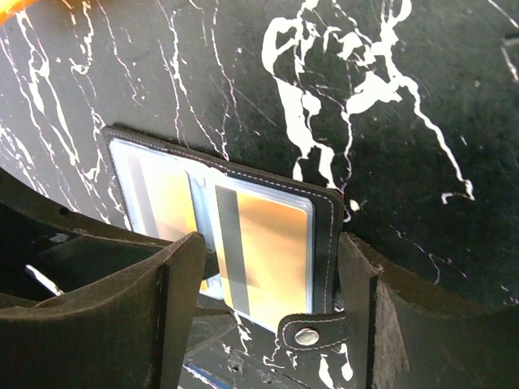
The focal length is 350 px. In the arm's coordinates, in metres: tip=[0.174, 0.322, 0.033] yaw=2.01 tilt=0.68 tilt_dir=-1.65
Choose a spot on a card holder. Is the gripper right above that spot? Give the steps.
Card holder: at (266, 218)
Spot straight below the gripper: (286, 224)
Offset right in the image ~ -0.010 m
Offset up in the image ~ -0.001 m
Image right, in the arm's axes = (cos(yaw), sin(yaw)) = (cos(2.01), sin(2.01)) = (-0.425, 0.905)
Image up, in the arm's axes = (-sin(yaw), cos(yaw)) = (-0.905, -0.425)
Move = offset right * image right + offset up * image up = -0.010 * (-0.425, 0.905) + (-0.001) * (-0.905, -0.425) = (0.005, -0.009) m
Goal = tip + move = (0.174, 0.322) + (0.005, -0.009) = (0.179, 0.313) m
Distance to move = sqrt(0.005**2 + (-0.009)**2) = 0.010 m
Lined up (within 0.02 m)? 0.010 < 0.02, so yes
